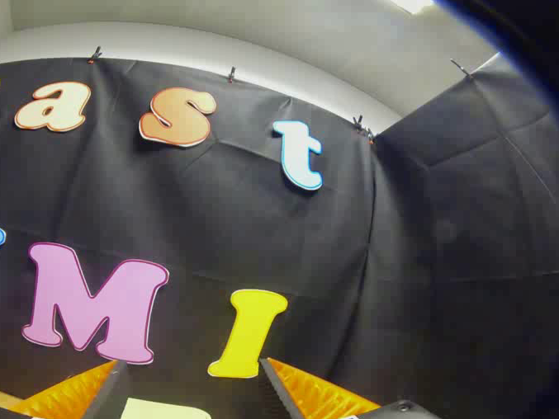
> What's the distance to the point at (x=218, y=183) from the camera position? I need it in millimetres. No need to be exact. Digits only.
657
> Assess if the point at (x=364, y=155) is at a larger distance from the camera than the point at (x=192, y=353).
yes
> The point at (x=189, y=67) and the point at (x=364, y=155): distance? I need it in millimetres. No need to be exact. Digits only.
749
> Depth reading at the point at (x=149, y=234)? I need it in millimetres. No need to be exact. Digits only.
550
